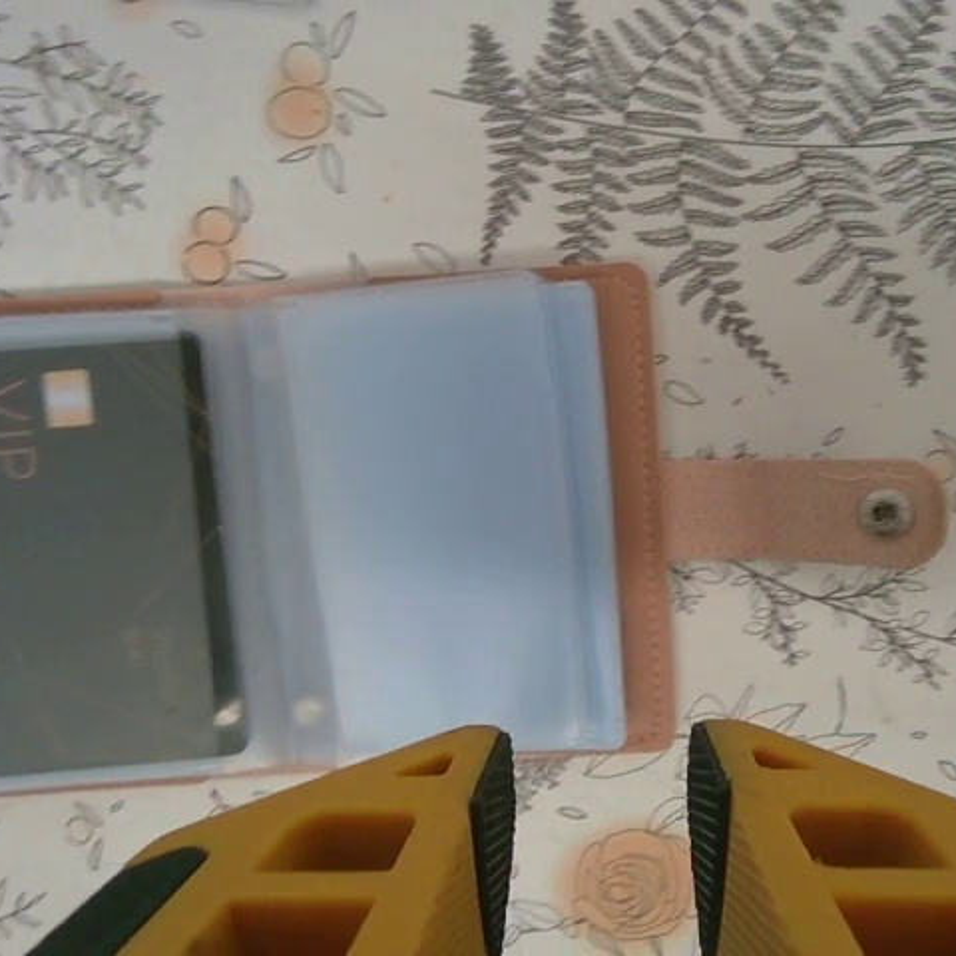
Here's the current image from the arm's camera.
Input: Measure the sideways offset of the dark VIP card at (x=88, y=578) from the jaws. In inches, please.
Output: 4.1 to the left
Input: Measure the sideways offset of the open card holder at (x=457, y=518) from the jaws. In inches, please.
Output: 1.2 to the left
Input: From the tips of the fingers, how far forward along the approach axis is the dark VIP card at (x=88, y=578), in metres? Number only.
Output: 0.064
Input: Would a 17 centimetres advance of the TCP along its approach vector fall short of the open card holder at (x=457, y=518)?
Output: No.
